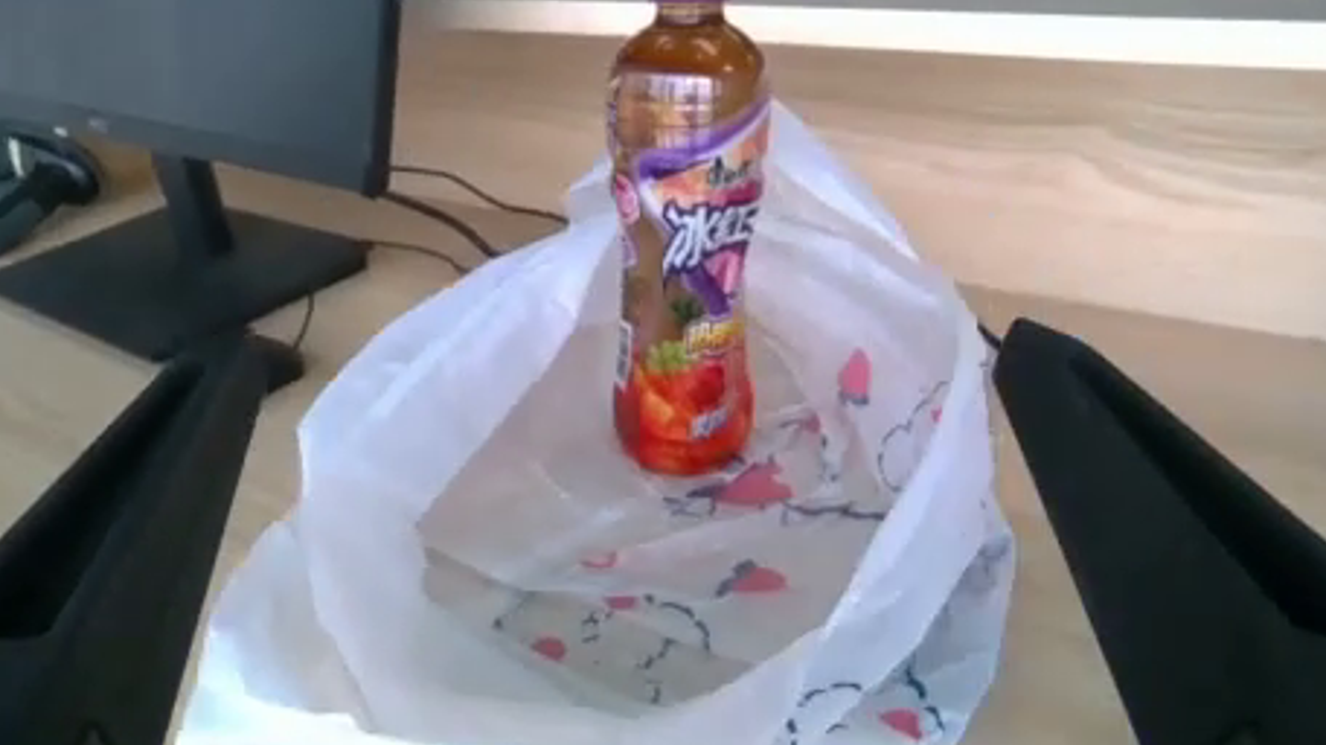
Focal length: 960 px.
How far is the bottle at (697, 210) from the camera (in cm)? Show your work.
Real size ≈ 5.3 cm
Endpoints: (617, 210), (757, 210)
Apparent size = 757 - 617 = 140 px
Distance from the camera = focal length × real size / apparent size = 960 × 5.3 / 140 = 36.3 cm
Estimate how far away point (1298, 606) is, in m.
0.08
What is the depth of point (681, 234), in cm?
36.5
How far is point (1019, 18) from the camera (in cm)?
41.8
